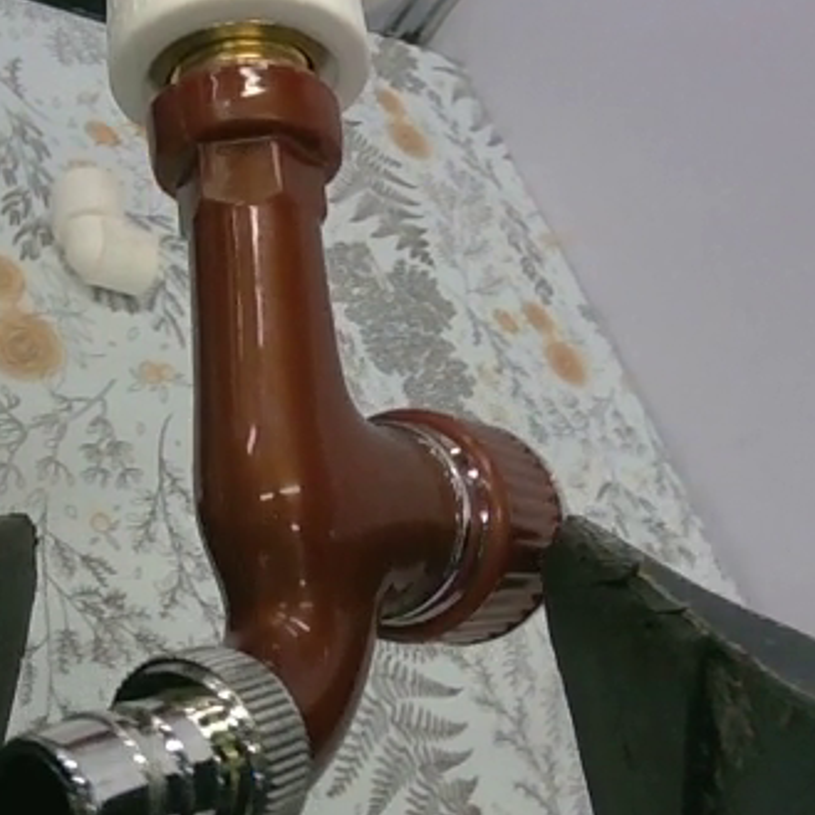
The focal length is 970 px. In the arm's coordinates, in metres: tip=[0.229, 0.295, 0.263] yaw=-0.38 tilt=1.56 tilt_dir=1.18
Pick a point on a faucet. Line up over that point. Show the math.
Faucet: pixel (357, 533)
Going straight down, the gripper lands at: (286, 541)
Error right in the image ≈ -0.006 m, after correcting for the viewing angle (in raw pixels, the point is right of the landing spot)
Error up in the image ≈ -0.015 m
Image right, in the arm's axes = (cos(yaw), sin(yaw)) = (cos(-0.38), sin(-0.38)) = (0.929, -0.371)
Image up, in the arm's axes = (-sin(yaw), cos(yaw)) = (0.371, 0.929)
Move = error right × image right + error up × image up = -0.006 × (0.929, -0.371) + (-0.015) × (0.371, 0.929) = (-0.011, -0.012) m
Goal = tip + move = (0.229, 0.295) + (-0.011, -0.012) = (0.218, 0.283) m
Length of the move = √((-0.011)² + (-0.012)²) = 0.016 m
Lined up already (within 0.02 m)? 0.016 < 0.02, so yes
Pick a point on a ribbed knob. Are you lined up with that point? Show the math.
Ribbed knob: pixel (506, 496)
Going straight down, the gripper lands at: (286, 541)
Error right in the image ≈ 0.024 m
Error up in the image ≈ 0.002 m
Image right, in the arm's axes = (cos(yaw), sin(yaw)) = (cos(-0.38), sin(-0.38)) = (0.929, -0.371)
Image up, in the arm's axes = (-sin(yaw), cos(yaw)) = (0.371, 0.929)
Move = error right × image right + error up × image up = 0.024 × (0.929, -0.371) + 0.002 × (0.371, 0.929) = (0.023, -0.007) m
Goal = tip + move = (0.229, 0.295) + (0.023, -0.007) = (0.252, 0.288) m
Length of the move = √(0.023² + (-0.007)²) = 0.024 m
Lined up (within 0.02 m)? 0.024 ≥ 0.02, so no
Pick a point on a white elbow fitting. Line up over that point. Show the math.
White elbow fitting: pixel (110, 251)
Going straight down, the gripper lands at: (286, 541)
Error right in the image ≈ 0.027 m, after correcting for the viewing angle (in raw pixels, the point is left of the landing spot)
Error up in the image ≈ 0.289 m
Image right, in the arm's axes = (cos(yaw), sin(yaw)) = (cos(-0.38), sin(-0.38)) = (0.929, -0.371)
Image up, in the arm's axes = (-sin(yaw), cos(yaw)) = (0.371, 0.929)
Move = error right × image right + error up × image up = 0.027 × (0.929, -0.371) + 0.289 × (0.371, 0.929) = (0.132, 0.258) m
Goal = tip + move = (0.229, 0.295) + (0.132, 0.258) = (0.361, 0.553) m
Length of the move = √(0.132² + 0.258²) = 0.290 m
Lined up already (within 0.02 m)? 0.290 ≥ 0.02, so no
